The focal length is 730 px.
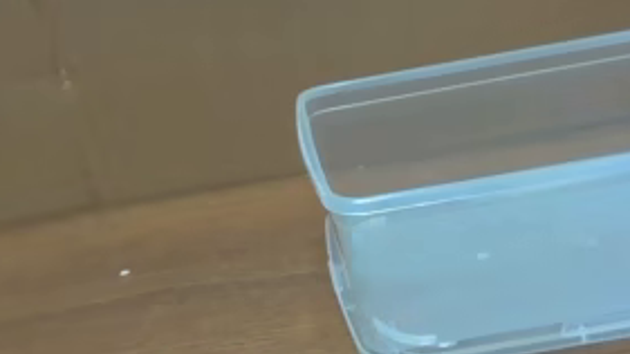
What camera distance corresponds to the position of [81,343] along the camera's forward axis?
0.448 meters

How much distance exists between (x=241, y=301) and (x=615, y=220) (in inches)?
9.06

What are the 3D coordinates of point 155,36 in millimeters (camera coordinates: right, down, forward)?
(-128, -112, 581)

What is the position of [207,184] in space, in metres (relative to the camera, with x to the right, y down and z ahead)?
(-0.095, 0.007, 0.638)

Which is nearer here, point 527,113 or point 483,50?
point 527,113

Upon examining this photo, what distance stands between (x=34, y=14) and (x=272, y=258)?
27.1 centimetres

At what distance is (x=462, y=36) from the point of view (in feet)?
1.980

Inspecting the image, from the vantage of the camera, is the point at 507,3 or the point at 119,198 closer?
the point at 507,3

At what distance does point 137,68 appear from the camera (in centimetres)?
59.0

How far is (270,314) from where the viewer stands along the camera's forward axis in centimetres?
45.0

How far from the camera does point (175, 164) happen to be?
0.628 m

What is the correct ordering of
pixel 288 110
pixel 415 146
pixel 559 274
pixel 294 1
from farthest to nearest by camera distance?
1. pixel 288 110
2. pixel 294 1
3. pixel 415 146
4. pixel 559 274

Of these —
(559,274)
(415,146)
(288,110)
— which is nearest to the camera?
(559,274)

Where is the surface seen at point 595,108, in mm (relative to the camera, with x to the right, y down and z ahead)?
(193, -47, 515)

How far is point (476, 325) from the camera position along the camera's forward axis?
0.382 m

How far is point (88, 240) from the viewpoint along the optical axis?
0.584m

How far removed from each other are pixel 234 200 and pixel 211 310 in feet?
0.545

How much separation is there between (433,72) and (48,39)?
1.002 feet

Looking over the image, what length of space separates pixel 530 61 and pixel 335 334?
0.225m

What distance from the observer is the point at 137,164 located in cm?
62.5

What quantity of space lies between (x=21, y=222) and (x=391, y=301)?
40.5 centimetres

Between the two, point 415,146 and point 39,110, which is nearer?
point 415,146

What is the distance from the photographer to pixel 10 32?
0.568m
